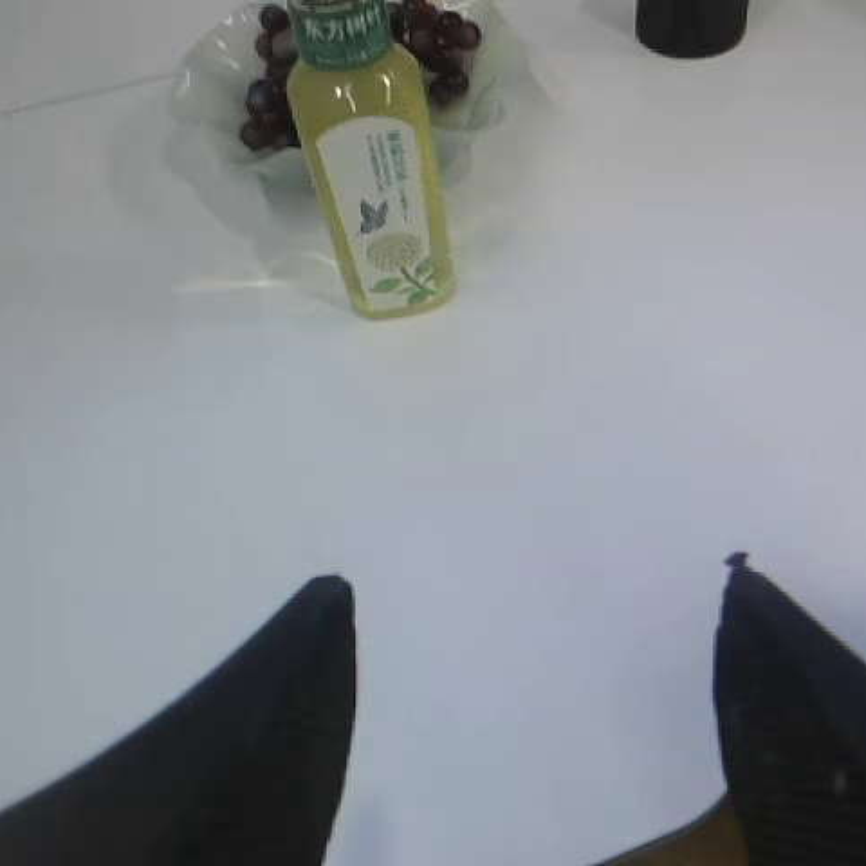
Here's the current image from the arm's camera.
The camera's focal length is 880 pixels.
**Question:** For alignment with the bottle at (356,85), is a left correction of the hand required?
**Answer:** Yes

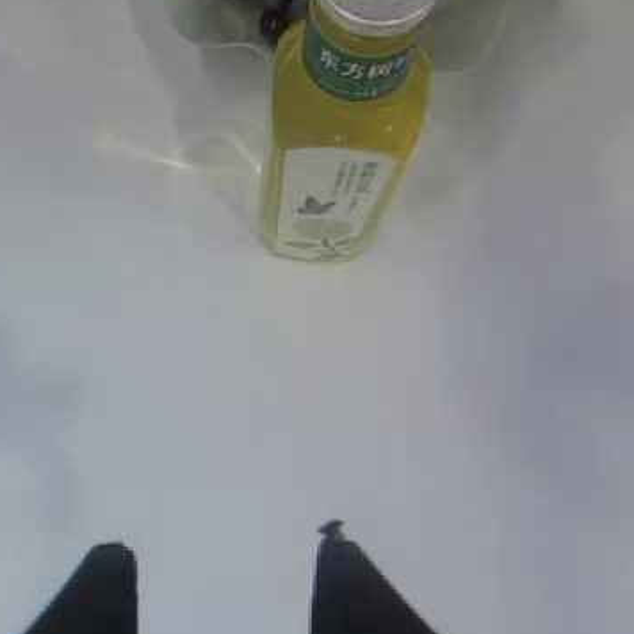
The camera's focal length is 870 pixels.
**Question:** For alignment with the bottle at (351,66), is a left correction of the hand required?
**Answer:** No

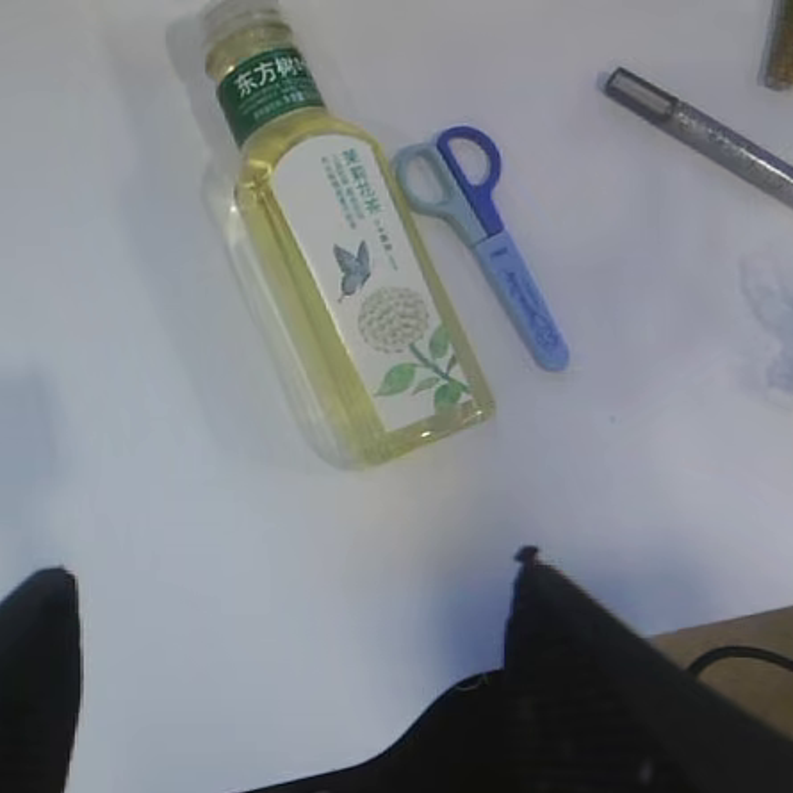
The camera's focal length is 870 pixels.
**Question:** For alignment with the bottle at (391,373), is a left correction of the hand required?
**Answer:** No

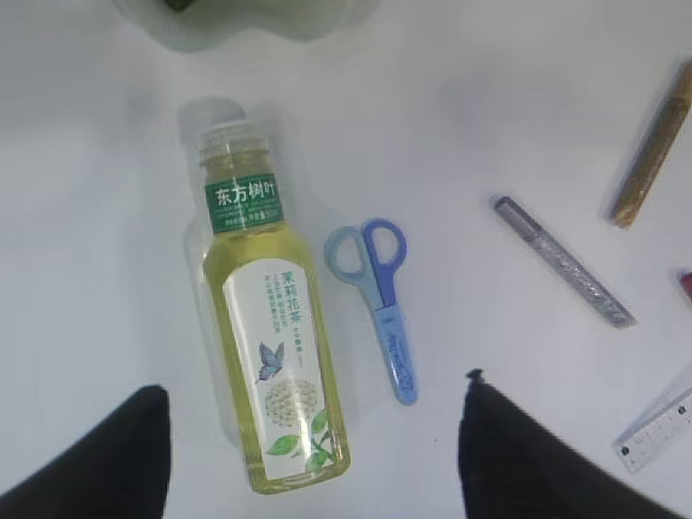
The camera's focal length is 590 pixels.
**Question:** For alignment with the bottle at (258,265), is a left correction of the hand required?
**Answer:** Yes

